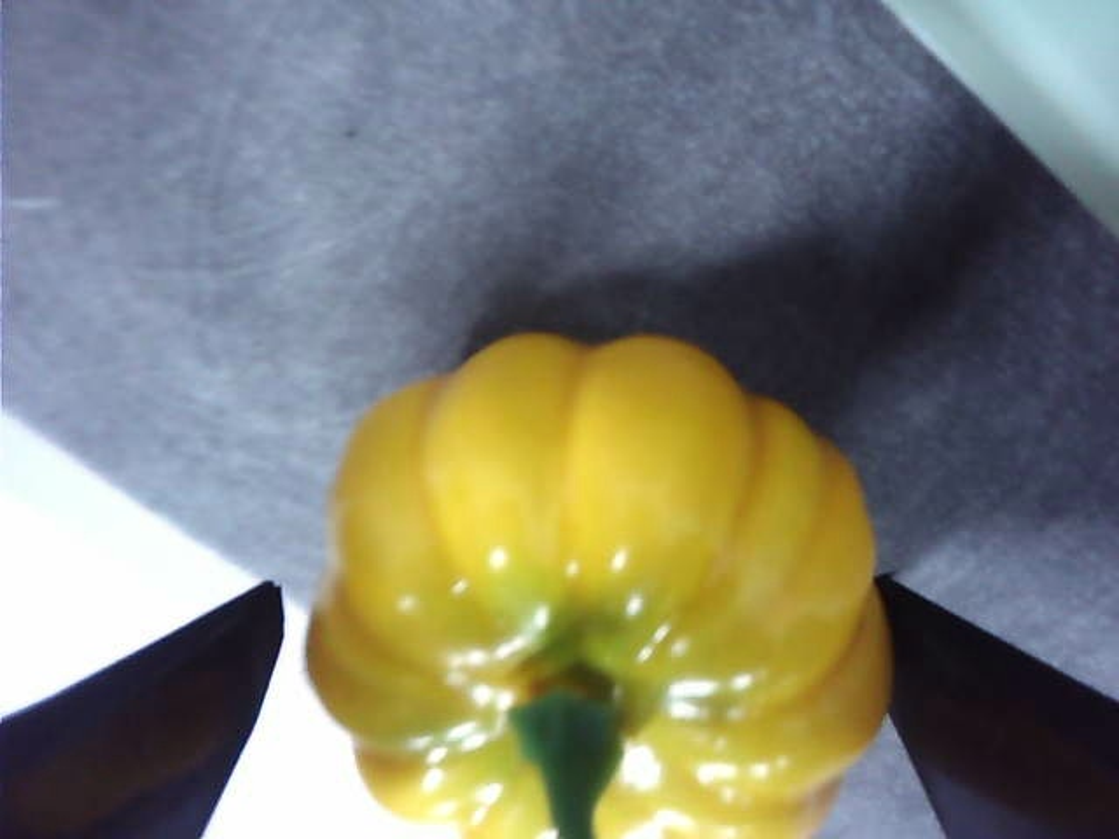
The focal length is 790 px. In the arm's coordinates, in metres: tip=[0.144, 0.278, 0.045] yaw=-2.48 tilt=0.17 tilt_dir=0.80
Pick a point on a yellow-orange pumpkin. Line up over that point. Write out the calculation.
Yellow-orange pumpkin: pixel (595, 526)
Spot straight below the gripper: (579, 606)
Error right in the picture: about 0.006 m
Error up in the picture: about 0.030 m
Picture right, in the arm's axes = (cos(yaw), sin(yaw)) = (cos(-2.48), sin(-2.48)) = (-0.789, -0.614)
Picture up, in the arm's axes = (-sin(yaw), cos(yaw)) = (0.614, -0.789)
Move = error right * picture right + error up * picture up = 0.006 * (-0.789, -0.614) + 0.030 * (0.614, -0.789) = (0.014, -0.027) m
New position = tip + move = (0.144, 0.278) + (0.014, -0.027) = (0.158, 0.251) m
Distance to move = sqrt(0.014^2 + (-0.027)^2) = 0.030 m
Lined up before the move (within 0.02 m)? 0.030 >= 0.02, so no
